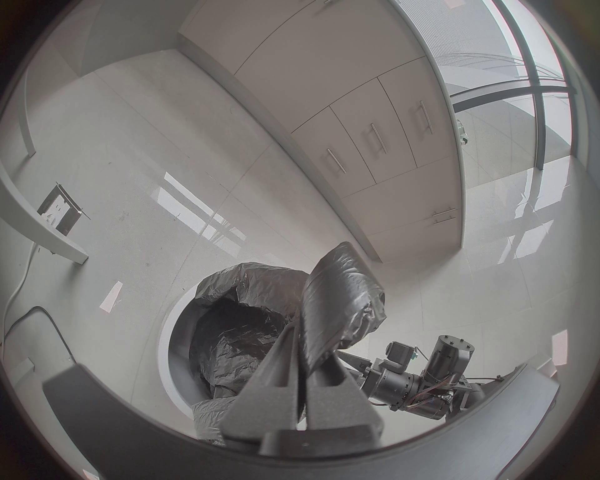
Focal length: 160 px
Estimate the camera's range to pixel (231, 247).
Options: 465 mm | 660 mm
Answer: 465 mm
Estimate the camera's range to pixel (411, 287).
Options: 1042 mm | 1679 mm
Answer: 1042 mm
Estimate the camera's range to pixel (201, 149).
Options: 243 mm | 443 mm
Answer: 443 mm
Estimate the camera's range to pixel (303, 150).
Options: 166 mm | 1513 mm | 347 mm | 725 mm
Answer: 725 mm
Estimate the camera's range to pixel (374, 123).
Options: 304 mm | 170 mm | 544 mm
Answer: 544 mm
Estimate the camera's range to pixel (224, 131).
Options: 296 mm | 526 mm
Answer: 526 mm
